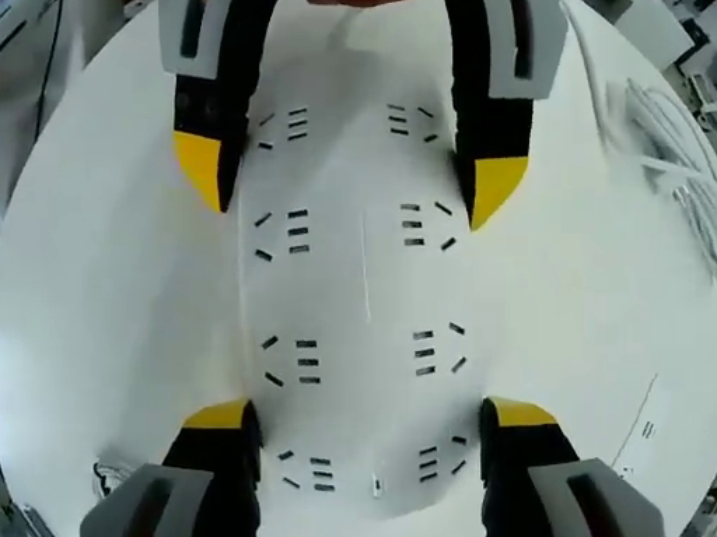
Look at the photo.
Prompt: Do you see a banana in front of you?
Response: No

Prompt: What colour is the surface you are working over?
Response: White

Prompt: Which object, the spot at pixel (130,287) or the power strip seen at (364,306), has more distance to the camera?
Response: spot at pixel (130,287)

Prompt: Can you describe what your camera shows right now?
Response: A white power strip with two columns of sockets lies close in front of me, between black and grey gripper fingers with yellow tips. It sits on a white surface, with a bundle of white cable off to the right. Some clutter is visible around the edges of the view.

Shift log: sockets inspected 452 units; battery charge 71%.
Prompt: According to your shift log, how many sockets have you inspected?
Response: 452 units

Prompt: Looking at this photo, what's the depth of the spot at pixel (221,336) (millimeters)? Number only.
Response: 123

